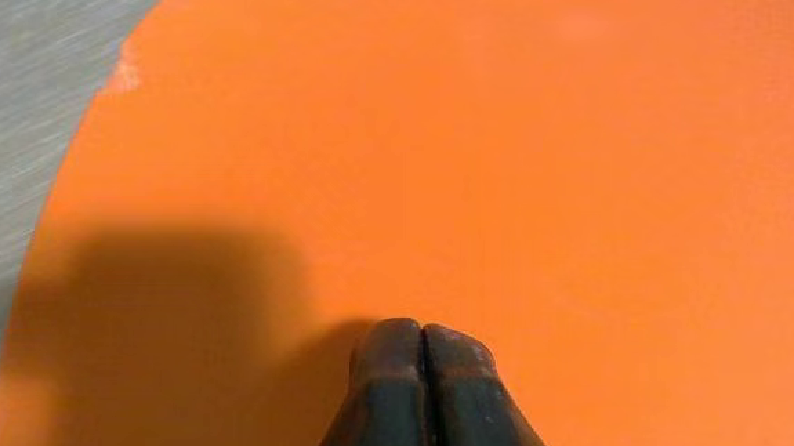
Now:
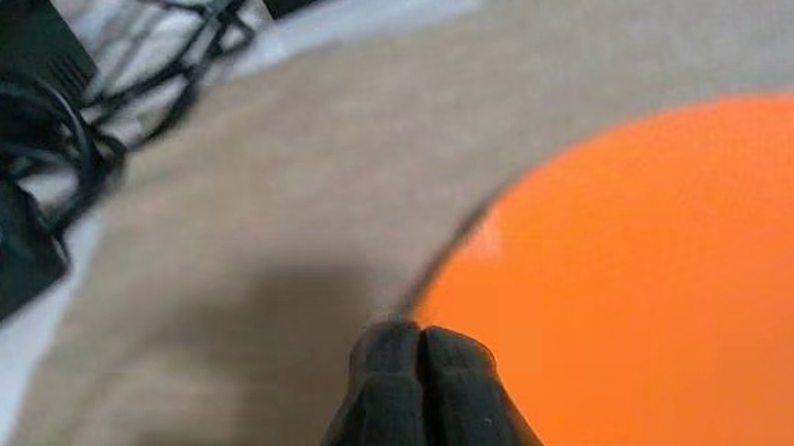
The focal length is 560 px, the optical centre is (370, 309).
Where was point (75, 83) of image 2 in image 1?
out of view
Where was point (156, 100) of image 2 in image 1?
out of view
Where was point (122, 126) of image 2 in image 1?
out of view
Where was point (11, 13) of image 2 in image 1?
out of view
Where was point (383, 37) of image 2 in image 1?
out of view
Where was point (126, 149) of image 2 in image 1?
out of view
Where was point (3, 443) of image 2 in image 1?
out of view
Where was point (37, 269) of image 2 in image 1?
out of view
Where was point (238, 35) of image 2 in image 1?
out of view
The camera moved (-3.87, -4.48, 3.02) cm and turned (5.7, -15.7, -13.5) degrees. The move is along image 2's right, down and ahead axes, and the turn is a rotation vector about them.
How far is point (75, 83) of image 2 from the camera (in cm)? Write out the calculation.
In image 1: out of view, so can't triangulate
Depth by eye ≈ 36.7 cm
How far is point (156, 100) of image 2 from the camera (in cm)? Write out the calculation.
In image 1: out of view, so can't triangulate
Depth by eye ≈ 34.0 cm
